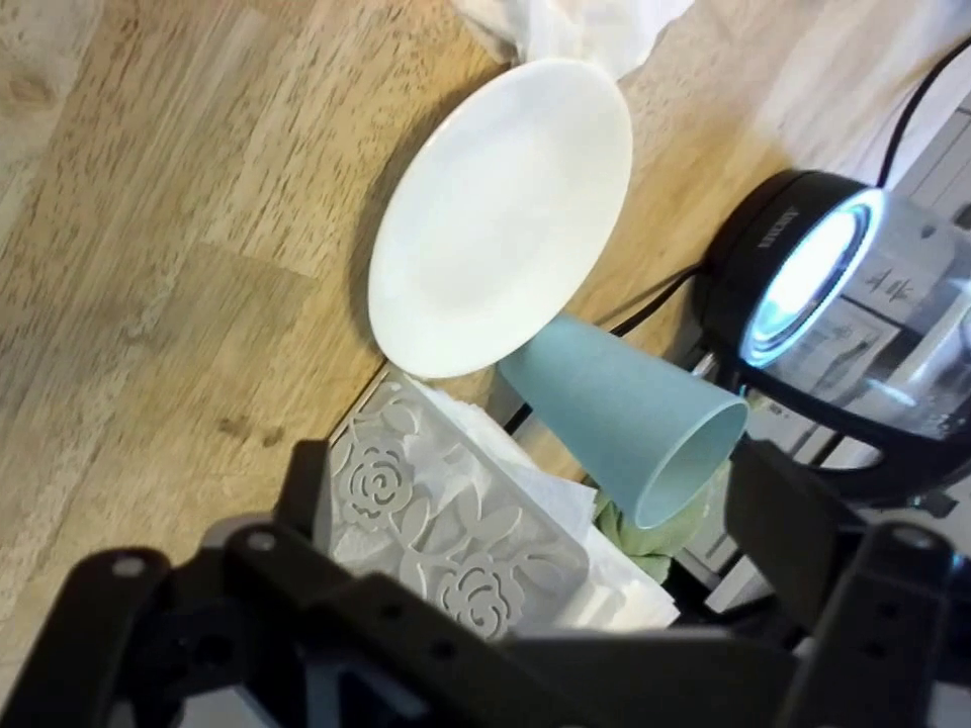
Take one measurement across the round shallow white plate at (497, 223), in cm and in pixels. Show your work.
Actual size ≈ 17.2 cm
Edge pixels: (399, 367), (598, 69)
Size in pixels = √((598 - 399)² + (367 - 69)²) = 358 px
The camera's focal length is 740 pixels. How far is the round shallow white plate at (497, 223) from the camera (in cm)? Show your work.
Distance from the camera = focal length · actual size / size in pixels = 740 · 17.2 / 358 = 35.6 cm
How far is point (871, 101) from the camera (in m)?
0.577
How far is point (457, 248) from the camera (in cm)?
37.2
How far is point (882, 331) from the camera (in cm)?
55.1
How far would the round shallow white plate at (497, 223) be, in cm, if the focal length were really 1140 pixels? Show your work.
Distance from the camera = focal length · actual size / size in pixels = 1140 · 17.2 / 358 = 54.8 cm
